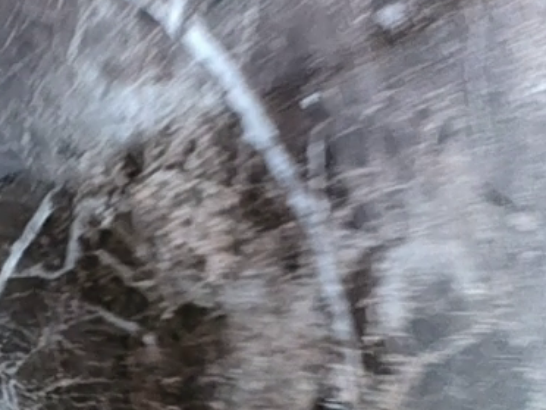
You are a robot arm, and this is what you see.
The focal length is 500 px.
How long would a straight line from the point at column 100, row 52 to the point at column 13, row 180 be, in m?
~0.04 m.
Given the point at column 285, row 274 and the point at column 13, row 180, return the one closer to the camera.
The point at column 13, row 180.
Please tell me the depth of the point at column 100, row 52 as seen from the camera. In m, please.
~0.12 m.
